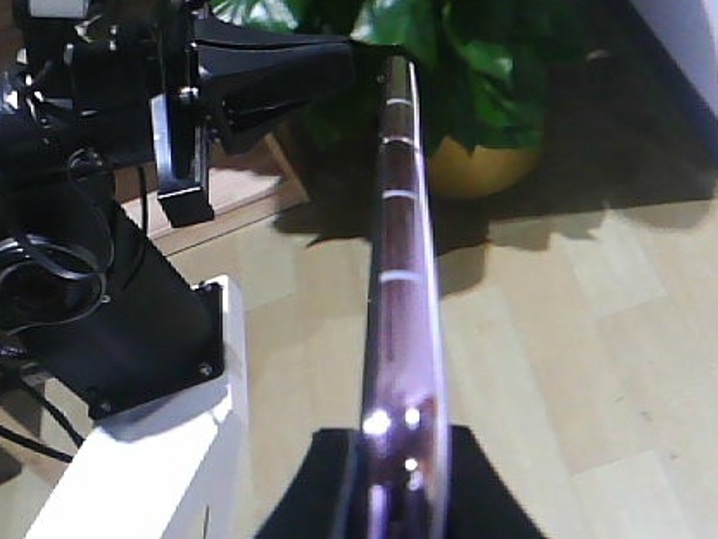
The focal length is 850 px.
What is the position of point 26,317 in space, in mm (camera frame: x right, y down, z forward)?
(-168, 24, 442)

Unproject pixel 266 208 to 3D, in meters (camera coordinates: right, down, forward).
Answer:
(-0.198, -0.132, 1.863)

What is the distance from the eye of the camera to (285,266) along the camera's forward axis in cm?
175.6

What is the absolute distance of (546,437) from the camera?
1.295 metres

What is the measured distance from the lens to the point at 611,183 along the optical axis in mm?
1581

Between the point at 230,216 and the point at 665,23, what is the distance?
3.128 feet

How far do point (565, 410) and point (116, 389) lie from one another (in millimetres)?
929

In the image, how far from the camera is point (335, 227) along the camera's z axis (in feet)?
5.834

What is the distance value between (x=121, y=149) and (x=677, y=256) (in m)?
1.202

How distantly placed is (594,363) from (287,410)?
539 millimetres

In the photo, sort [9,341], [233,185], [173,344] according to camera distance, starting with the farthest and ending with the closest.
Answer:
[233,185] → [173,344] → [9,341]

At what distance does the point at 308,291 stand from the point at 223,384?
1149 millimetres

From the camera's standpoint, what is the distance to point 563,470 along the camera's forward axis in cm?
125.2

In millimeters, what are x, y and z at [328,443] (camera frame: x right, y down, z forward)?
(-4, 22, 107)

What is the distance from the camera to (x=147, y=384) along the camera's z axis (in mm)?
528

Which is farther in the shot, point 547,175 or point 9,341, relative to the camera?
point 547,175

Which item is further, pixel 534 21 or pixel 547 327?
pixel 547 327

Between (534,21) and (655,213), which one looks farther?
(655,213)

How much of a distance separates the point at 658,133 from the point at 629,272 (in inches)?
13.35

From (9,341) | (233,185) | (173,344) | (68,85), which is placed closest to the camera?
(68,85)

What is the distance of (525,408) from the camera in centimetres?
134.0

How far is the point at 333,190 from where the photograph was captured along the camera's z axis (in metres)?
1.852

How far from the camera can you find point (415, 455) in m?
0.097
